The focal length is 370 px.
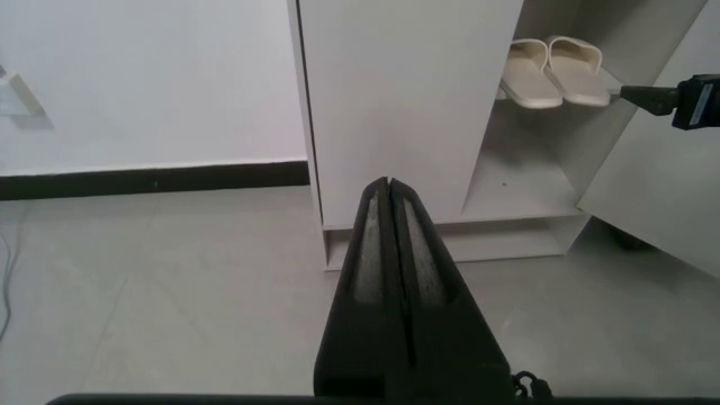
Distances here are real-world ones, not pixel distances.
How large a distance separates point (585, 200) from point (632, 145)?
11.9cm

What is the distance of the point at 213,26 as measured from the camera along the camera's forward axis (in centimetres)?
60.5

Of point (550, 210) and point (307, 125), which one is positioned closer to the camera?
point (307, 125)

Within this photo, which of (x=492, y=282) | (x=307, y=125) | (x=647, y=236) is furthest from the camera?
(x=492, y=282)

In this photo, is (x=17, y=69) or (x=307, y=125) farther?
(x=17, y=69)

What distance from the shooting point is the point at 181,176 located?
797mm

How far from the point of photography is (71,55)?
0.62 metres

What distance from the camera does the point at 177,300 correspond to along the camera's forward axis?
0.67 metres

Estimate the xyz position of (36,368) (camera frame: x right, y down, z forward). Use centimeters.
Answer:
(-52.2, 26.4, 59.6)

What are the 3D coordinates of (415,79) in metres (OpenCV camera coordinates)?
(0.070, -0.149, 0.423)

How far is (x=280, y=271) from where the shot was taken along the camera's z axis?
70.5 cm

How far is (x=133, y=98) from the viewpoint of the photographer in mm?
681

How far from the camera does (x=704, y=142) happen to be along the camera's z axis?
46.1cm

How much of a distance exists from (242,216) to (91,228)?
0.32 meters

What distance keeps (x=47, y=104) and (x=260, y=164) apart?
39.9 centimetres

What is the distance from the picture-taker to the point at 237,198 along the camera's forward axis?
81.0cm

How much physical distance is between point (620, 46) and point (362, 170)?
426mm

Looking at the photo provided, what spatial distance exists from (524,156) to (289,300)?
0.53 meters

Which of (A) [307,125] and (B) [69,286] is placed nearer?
(A) [307,125]

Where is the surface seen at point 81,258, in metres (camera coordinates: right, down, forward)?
(-0.546, 0.101, 0.724)

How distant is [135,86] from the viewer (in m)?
0.67

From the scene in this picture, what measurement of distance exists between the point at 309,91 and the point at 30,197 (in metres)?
0.78

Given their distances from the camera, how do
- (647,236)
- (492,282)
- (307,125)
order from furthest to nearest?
1. (492,282)
2. (647,236)
3. (307,125)
